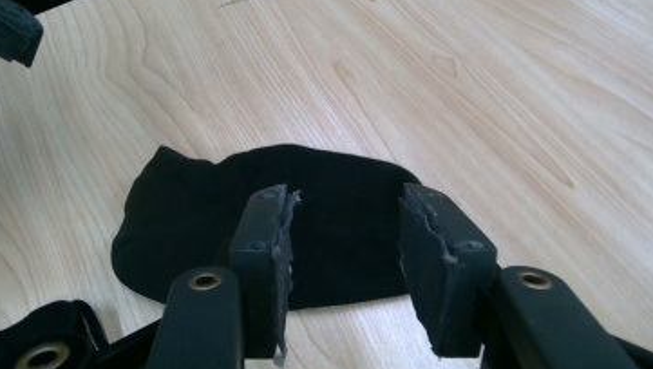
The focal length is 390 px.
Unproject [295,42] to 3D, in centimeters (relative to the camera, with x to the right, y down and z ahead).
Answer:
(-2.1, -9.4, 26.3)

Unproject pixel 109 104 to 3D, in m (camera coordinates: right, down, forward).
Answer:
(-0.137, -0.051, 0.244)

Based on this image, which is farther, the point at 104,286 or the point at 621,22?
the point at 621,22

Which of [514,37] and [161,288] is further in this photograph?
[514,37]

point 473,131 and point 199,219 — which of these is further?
point 473,131

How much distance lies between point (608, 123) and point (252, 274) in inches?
9.40

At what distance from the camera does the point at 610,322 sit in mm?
178

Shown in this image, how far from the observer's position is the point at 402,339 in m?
0.176

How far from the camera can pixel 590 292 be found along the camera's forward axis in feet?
0.604

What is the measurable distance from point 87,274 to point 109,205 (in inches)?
1.52

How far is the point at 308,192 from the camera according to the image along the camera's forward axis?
208 mm

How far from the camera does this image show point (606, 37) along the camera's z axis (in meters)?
0.258

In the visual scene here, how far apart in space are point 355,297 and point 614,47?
22.8cm

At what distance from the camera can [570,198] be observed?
0.207m

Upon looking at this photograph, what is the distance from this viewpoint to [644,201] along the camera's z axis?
20.5cm

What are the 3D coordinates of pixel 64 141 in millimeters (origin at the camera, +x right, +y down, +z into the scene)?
(-159, -26, 232)

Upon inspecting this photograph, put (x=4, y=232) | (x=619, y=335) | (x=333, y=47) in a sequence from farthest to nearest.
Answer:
(x=333, y=47)
(x=4, y=232)
(x=619, y=335)

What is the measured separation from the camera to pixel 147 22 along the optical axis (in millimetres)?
277

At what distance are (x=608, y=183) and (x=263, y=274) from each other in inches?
8.36

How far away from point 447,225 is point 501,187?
0.487ft

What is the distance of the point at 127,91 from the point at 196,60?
0.158 ft

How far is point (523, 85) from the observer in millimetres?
242

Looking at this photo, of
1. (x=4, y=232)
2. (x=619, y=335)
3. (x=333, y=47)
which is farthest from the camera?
(x=333, y=47)
